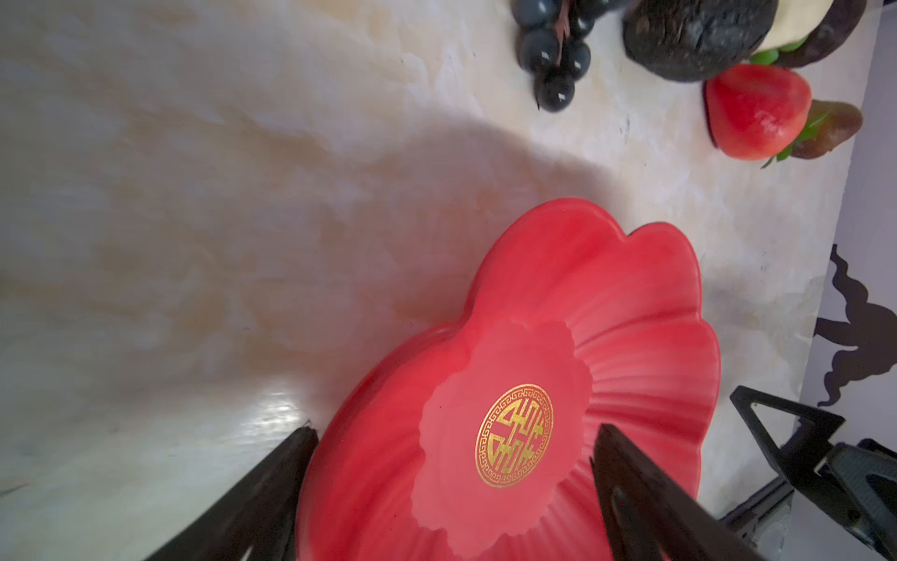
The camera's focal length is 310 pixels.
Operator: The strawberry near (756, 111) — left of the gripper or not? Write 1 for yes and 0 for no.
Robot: 0
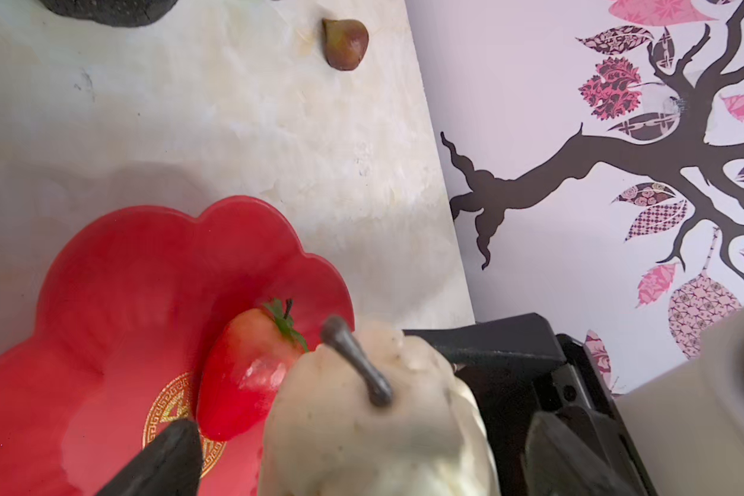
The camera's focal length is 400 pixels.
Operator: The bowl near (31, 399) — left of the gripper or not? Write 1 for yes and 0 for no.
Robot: 1
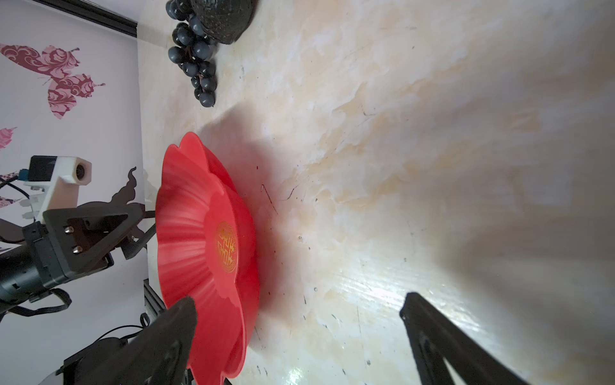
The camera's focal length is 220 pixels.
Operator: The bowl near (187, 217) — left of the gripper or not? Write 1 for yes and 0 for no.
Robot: 1
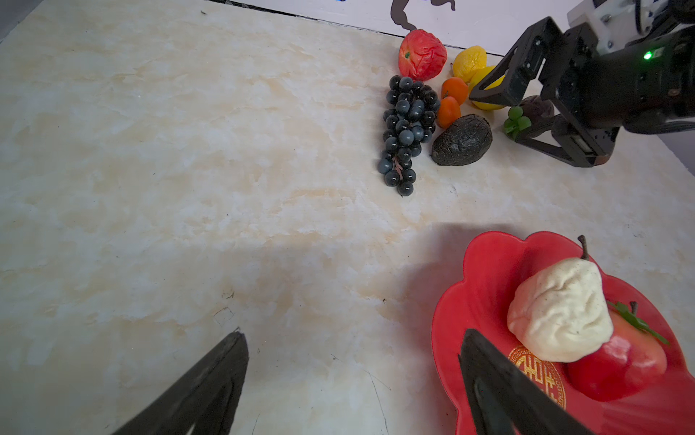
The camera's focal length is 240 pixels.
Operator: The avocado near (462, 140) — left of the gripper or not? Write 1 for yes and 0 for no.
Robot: 0
